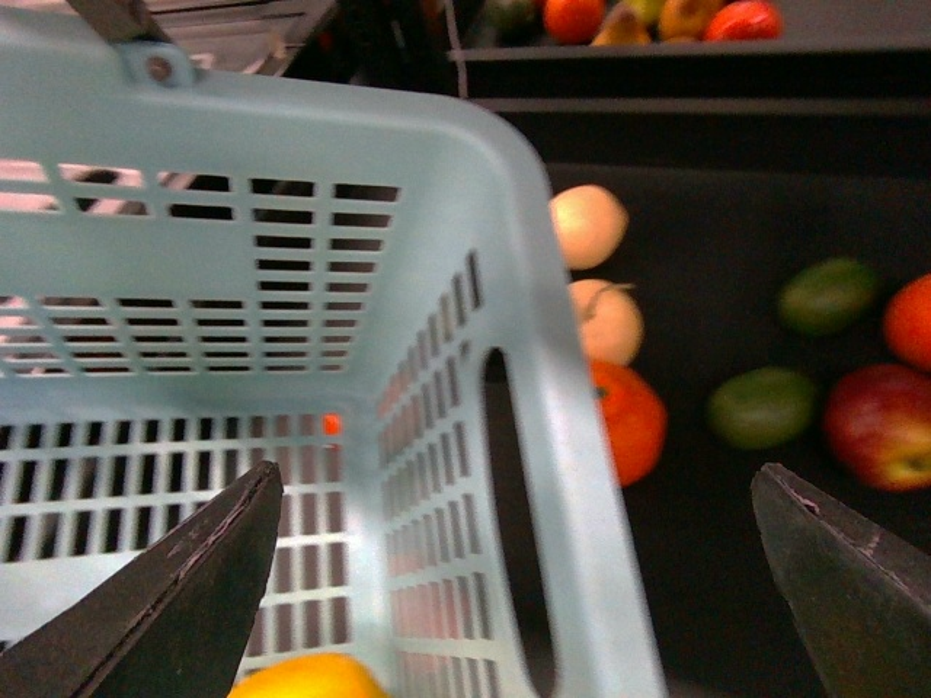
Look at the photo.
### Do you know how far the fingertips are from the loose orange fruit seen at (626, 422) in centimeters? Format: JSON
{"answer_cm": 31.2}

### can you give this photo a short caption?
plastic basket beside scattered produce

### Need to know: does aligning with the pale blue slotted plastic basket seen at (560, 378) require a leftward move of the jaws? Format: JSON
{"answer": false}

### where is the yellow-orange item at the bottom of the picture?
it's inside the pale slotted basket.

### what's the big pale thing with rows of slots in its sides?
a plastic basket

